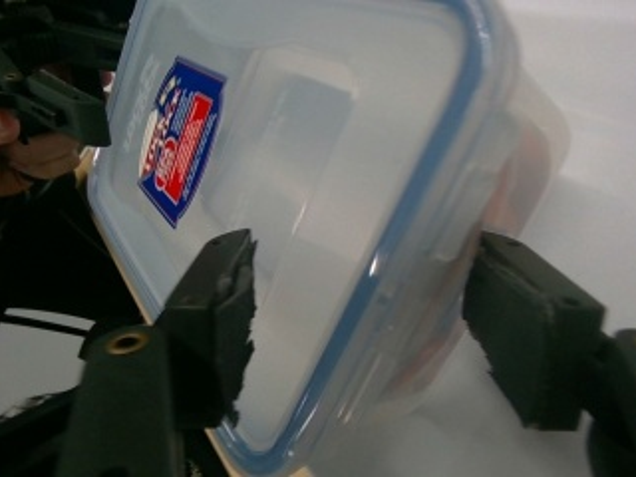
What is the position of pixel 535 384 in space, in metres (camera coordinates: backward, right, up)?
(-0.073, 0.037, -0.025)

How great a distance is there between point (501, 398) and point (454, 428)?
0.019m

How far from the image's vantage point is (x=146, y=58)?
0.226 metres

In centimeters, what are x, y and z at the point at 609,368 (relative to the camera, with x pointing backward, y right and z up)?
(-6.7, 4.6, -2.0)

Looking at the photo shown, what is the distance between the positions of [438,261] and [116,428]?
0.222 feet

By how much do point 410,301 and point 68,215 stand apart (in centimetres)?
39.8

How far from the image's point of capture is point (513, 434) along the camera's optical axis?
0.133 metres

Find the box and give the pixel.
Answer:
(320, 199)

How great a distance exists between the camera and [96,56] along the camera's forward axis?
24.9cm

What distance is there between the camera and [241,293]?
84 mm

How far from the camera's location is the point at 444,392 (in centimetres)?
14.9

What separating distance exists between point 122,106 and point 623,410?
264 mm

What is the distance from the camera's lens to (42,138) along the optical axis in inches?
10.19

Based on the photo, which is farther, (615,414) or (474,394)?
(474,394)

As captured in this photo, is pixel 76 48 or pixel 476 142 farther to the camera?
pixel 76 48

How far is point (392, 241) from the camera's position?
8.8 cm

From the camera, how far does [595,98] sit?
0.149 meters

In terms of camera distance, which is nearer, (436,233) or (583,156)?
(436,233)
